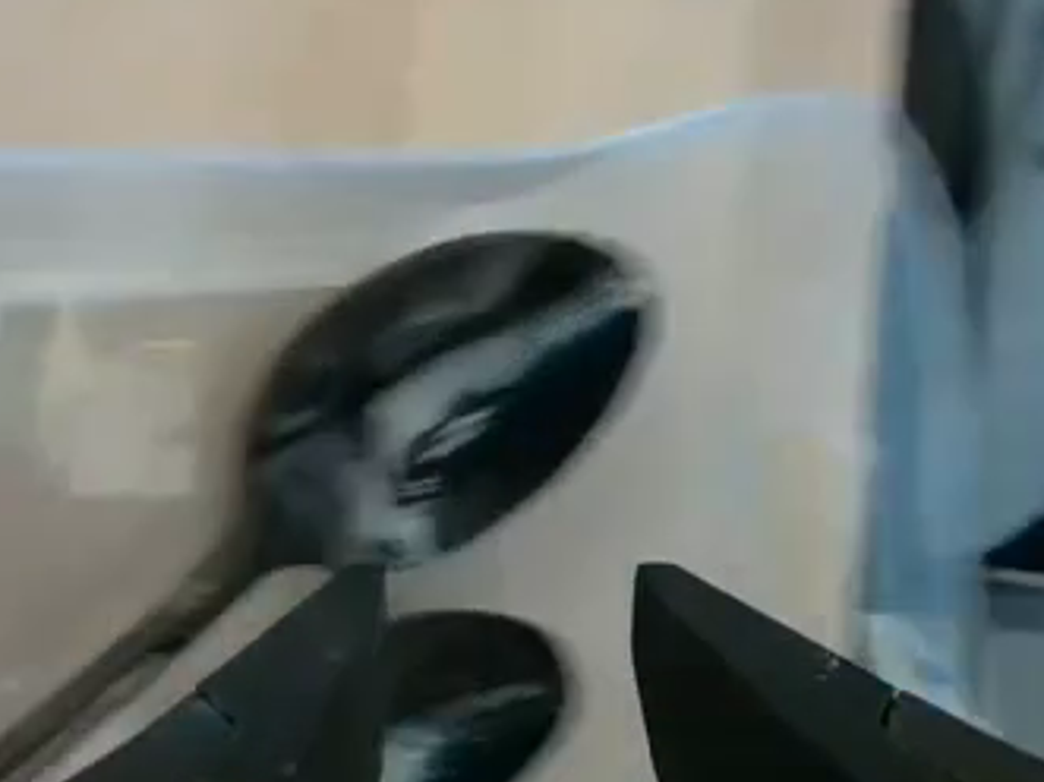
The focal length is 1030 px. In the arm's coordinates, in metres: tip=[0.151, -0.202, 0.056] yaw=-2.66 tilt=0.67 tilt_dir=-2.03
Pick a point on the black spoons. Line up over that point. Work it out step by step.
Black spoons: at (439, 443)
Where the gripper would land: (280, 563)
Gap right in the image ≈ 0.017 m
Gap up in the image ≈ 0.019 m
Image right, in the arm's axes = (cos(yaw), sin(yaw)) = (cos(-2.66), sin(-2.66)) = (-0.886, -0.463)
Image up, in the arm's axes = (-sin(yaw), cos(yaw)) = (0.463, -0.886)
Move = gap right * image right + gap up * image up = 0.017 * (-0.886, -0.463) + 0.019 * (0.463, -0.886) = (-0.006, -0.025) m
New position = tip + move = (0.151, -0.202) + (-0.006, -0.025) = (0.145, -0.227) m
Distance to move = sqrt((-0.006)^2 + (-0.025)^2) = 0.026 m
Lined up already (within 0.02 m)? 0.026 >= 0.02, so no
